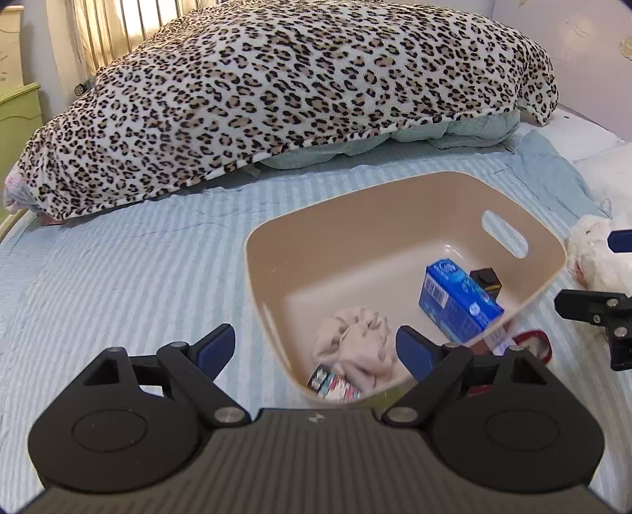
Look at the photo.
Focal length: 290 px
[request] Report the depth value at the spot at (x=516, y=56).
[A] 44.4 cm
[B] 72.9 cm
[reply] A
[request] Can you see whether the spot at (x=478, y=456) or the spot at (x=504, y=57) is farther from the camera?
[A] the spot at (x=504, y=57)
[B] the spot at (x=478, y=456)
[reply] A
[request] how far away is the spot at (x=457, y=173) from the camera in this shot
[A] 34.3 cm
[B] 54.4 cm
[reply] A
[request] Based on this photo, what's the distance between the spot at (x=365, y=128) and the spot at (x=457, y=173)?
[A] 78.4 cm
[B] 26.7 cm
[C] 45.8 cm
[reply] B
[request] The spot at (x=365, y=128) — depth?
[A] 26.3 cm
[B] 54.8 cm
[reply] B
